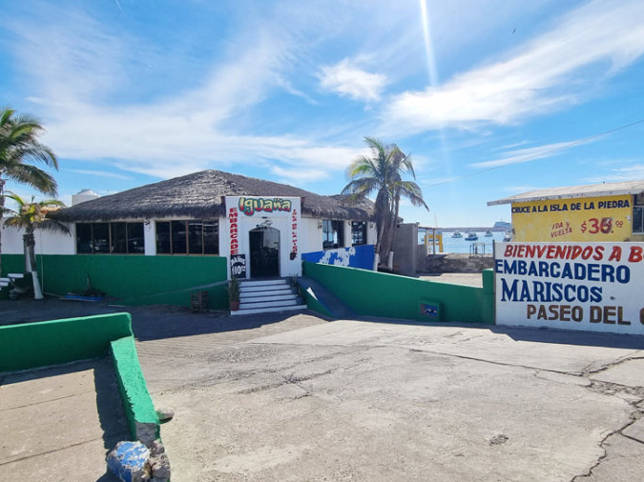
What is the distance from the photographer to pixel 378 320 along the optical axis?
12.6 m

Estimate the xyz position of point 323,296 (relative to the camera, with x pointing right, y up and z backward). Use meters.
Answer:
(0.10, -2.06, -15.27)

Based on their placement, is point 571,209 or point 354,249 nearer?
point 571,209

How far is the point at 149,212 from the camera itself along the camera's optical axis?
59.2ft

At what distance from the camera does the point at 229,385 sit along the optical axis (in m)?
6.59

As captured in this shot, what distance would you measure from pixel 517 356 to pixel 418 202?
13.6 meters

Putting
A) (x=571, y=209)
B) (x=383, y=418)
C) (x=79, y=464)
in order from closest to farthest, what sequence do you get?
(x=79, y=464) < (x=383, y=418) < (x=571, y=209)

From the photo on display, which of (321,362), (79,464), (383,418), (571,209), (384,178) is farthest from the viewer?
(384,178)

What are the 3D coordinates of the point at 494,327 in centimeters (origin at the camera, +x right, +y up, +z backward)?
(414, -207, -963)

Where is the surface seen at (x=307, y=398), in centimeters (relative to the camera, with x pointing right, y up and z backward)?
(-18, -214, -562)

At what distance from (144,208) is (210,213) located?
11.8 feet

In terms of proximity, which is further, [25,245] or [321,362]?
[25,245]

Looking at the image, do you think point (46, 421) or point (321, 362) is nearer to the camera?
point (46, 421)

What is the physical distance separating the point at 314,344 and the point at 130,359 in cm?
429

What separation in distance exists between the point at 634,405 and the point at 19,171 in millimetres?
24868

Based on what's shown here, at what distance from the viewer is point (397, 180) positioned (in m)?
19.7

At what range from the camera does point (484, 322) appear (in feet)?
33.6

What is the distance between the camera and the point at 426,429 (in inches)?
171

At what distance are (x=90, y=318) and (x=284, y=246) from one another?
10468mm

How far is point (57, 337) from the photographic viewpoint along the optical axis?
708cm

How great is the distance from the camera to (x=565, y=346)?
24.4 ft

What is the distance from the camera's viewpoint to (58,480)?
363 centimetres

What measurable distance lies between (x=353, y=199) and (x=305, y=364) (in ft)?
42.7
